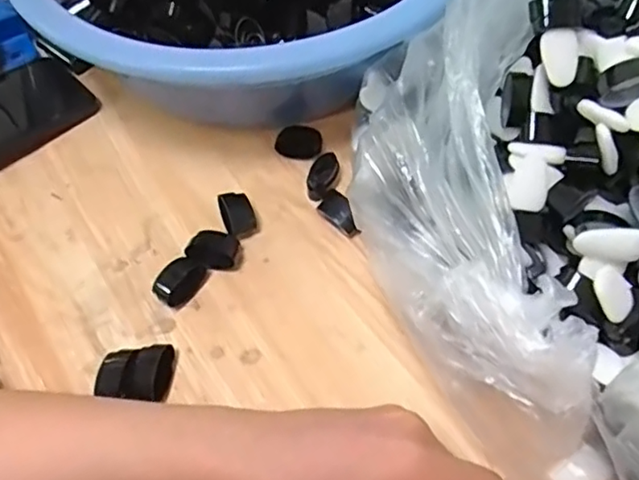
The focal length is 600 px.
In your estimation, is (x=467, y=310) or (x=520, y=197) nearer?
(x=467, y=310)

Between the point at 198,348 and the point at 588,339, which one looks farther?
the point at 198,348

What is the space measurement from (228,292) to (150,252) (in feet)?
0.214

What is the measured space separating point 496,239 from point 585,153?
0.409ft

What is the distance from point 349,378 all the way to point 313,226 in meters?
0.109

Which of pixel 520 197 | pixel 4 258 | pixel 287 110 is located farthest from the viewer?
pixel 287 110

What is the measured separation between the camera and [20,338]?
1.242ft

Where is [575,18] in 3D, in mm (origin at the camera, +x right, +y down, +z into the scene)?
(152, -131, 355)

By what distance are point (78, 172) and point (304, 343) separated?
0.227 meters

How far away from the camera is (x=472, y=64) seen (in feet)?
1.017

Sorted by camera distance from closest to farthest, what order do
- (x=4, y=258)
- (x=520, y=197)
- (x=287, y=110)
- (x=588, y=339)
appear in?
(x=588, y=339)
(x=520, y=197)
(x=4, y=258)
(x=287, y=110)

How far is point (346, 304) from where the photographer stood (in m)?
0.385

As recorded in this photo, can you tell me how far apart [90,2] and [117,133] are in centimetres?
9.9

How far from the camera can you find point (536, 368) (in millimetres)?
238

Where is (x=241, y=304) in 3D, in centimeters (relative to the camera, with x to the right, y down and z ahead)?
(-5.1, 4.2, 38.7)

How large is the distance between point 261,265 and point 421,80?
0.521 feet

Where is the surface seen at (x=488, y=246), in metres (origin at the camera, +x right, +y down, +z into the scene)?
(0.077, 0.003, 0.272)

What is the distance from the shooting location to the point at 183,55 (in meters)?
0.350

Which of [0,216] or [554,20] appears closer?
[554,20]

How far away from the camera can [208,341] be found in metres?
0.370

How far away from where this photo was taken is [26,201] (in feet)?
1.437

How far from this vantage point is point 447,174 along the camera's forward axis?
0.294 meters

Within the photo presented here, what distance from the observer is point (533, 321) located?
0.833 ft
